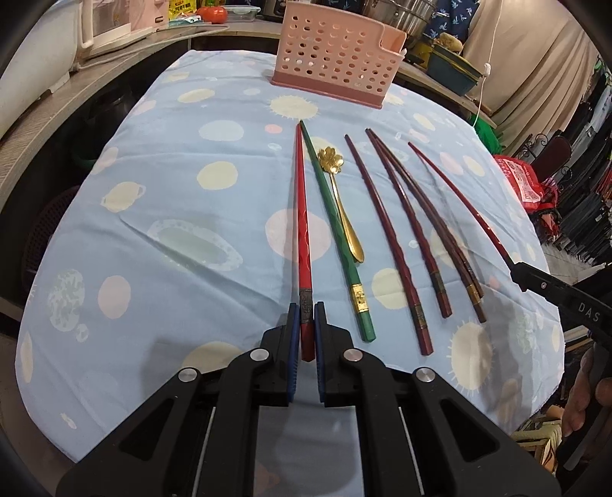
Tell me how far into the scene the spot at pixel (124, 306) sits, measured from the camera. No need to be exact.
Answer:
approximately 12 cm
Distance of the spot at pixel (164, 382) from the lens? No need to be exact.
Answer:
approximately 10 cm
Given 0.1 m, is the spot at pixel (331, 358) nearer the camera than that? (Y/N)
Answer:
Y
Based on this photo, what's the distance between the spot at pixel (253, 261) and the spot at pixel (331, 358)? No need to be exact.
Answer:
approximately 10 cm
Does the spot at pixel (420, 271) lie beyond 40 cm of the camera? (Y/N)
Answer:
N
